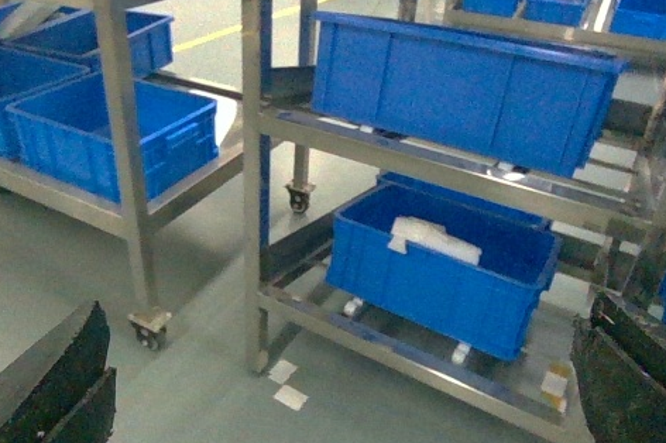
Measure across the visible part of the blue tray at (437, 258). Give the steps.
True size: about 42.2 cm
Endpoints: (335, 215), (538, 301)
Size in pixels = sqrt((538 - 335)^2 + (301 - 215)^2) = 220 px
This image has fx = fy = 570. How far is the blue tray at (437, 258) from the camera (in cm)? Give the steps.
Depth = focal length * true size / size in pixels = 570 * 42.2 / 220 = 109.3 cm
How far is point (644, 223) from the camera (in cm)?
75.8
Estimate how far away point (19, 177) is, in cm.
142.3
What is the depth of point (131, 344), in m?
1.462
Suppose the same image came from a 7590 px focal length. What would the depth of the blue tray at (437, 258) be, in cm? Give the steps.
Depth = focal length * true size / size in pixels = 7590 * 42.2 / 220 = 1455.9 cm
